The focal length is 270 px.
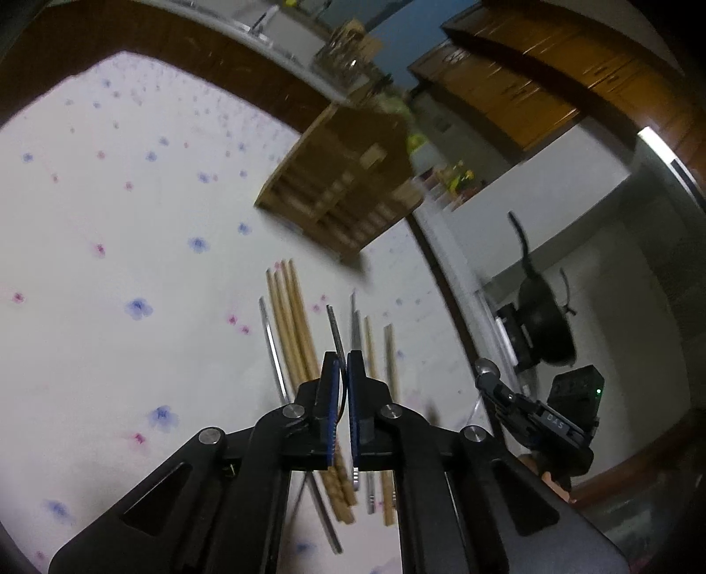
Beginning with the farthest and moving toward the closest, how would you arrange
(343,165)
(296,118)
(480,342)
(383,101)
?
1. (383,101)
2. (296,118)
3. (480,342)
4. (343,165)

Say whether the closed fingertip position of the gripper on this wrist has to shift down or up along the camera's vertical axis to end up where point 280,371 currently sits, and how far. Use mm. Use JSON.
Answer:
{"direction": "down", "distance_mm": 29}

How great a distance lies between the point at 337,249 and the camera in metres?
0.345

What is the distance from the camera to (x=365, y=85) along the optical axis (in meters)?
1.341

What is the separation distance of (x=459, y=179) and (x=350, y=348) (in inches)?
48.68

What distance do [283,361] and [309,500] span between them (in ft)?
0.376

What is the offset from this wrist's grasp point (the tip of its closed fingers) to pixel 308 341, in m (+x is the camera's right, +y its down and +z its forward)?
(-0.028, 0.011, 0.111)

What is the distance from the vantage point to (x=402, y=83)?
153.4 centimetres

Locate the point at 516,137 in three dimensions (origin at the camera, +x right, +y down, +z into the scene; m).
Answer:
(0.709, -0.608, 0.790)

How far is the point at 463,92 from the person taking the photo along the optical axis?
101.5cm

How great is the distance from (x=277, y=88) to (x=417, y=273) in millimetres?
1033

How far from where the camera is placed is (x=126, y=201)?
0.165 metres

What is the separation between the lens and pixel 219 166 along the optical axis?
0.906ft

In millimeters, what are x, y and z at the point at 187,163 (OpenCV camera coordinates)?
(-166, -138, 239)

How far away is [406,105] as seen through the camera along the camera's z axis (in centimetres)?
164.6

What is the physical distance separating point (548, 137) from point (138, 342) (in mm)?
1270

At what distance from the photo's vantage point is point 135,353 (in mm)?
128

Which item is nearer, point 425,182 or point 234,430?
point 234,430

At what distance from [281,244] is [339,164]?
0.347 feet

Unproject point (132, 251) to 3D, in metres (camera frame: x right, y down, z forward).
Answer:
(-0.151, -0.028, 0.155)

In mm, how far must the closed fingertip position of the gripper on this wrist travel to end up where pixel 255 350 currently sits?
94

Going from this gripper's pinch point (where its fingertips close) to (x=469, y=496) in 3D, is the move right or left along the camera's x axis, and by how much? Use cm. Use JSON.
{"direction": "right", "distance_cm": 3.3}

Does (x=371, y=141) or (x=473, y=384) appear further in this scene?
(x=473, y=384)

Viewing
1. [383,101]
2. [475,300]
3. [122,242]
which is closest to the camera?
[122,242]

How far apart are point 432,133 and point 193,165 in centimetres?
169.3

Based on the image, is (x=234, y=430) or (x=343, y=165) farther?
(x=343, y=165)

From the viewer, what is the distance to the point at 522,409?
0.200 metres
